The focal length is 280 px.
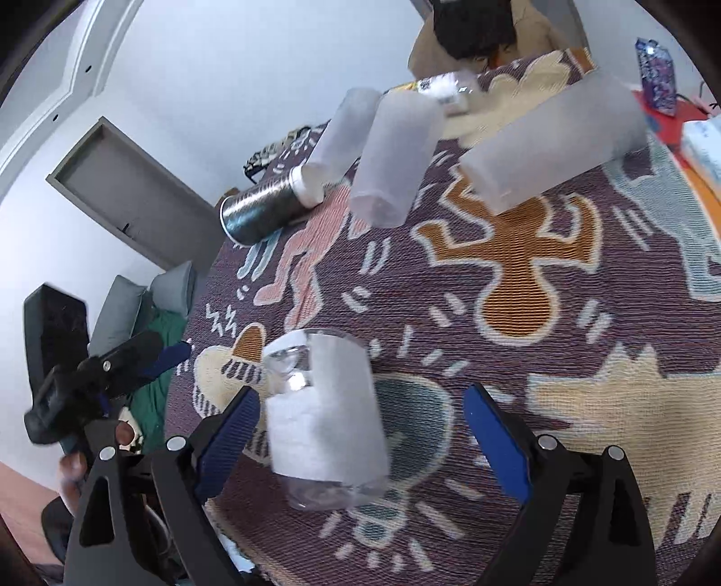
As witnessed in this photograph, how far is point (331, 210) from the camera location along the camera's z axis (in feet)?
1.095

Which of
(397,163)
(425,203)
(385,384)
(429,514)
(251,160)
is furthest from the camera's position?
(251,160)

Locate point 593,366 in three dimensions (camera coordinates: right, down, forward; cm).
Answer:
(13.7, 3.4, 11.6)

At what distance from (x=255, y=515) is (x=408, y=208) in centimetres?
31.8

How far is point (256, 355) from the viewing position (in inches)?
10.99

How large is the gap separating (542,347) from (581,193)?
0.143m

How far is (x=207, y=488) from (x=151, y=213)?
2805 mm

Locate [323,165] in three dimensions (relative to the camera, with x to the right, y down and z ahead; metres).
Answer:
(-0.050, -0.193, 0.336)

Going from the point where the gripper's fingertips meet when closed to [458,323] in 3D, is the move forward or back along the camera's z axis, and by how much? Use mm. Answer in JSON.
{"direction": "forward", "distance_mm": 52}

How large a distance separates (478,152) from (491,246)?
0.073 metres

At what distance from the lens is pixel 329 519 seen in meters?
0.158

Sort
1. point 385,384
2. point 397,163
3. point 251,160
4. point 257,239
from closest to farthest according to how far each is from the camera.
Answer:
point 385,384 < point 397,163 < point 257,239 < point 251,160

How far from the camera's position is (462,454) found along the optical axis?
14.0cm

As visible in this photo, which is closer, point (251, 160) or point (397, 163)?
point (397, 163)

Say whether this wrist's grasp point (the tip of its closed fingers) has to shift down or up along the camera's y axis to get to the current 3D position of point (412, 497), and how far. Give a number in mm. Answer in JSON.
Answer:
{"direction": "down", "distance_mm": 81}

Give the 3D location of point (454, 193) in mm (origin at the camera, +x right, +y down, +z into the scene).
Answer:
(89, -110, 237)

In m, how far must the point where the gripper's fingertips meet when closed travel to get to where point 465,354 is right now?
0.078

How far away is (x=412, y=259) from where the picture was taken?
0.751 feet

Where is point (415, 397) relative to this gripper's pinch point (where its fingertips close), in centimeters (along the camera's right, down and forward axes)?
(3.5, 2.2, 4.4)

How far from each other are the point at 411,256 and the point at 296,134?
179.7 cm

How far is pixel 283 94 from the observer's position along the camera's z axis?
140.2 centimetres

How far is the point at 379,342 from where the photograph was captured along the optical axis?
0.208 metres

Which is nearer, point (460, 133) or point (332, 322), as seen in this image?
point (332, 322)

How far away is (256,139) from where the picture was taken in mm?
1778

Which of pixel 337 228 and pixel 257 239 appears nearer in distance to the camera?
pixel 337 228

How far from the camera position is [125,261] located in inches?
66.81

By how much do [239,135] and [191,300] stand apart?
1378 mm
